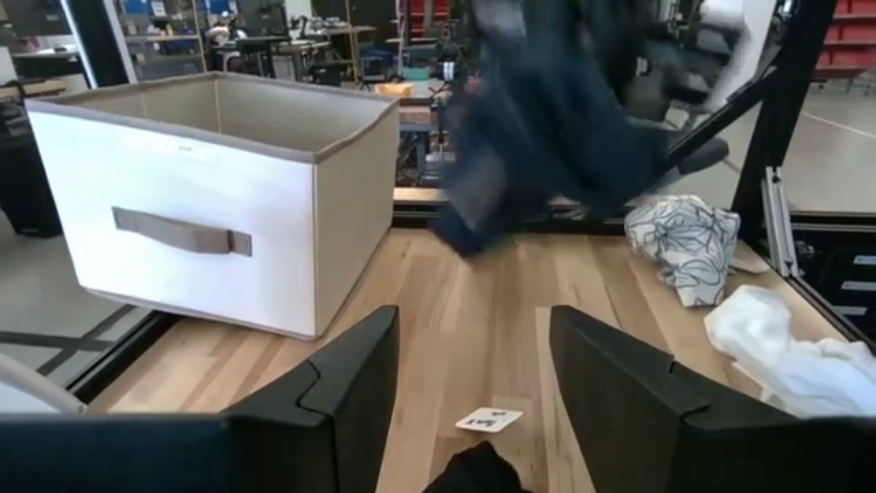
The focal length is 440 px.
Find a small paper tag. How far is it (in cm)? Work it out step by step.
Position in the image: (489, 421)
Edges: (460, 419), (516, 419)
Size in pixels = 516 - 460 = 56 px
Physical size ≈ 4.7 cm
Distance from the camera = focal length * physical size / size in pixels = 440 * 4.7 / 56 = 36.9 cm
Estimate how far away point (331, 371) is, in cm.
7.0
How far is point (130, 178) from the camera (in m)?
0.414
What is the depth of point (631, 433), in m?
0.071
